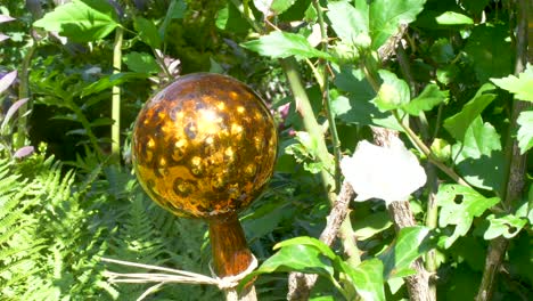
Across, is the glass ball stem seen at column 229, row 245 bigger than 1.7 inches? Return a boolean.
False

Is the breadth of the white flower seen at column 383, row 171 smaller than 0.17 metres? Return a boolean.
True

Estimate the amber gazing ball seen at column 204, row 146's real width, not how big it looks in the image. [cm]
About 12.1 centimetres across.

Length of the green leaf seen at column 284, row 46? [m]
It's 0.074 metres long.

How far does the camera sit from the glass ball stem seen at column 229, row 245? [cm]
Roughly 106.8 centimetres from the viewpoint.

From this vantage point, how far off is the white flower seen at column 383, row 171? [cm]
98.6 centimetres, roughly.

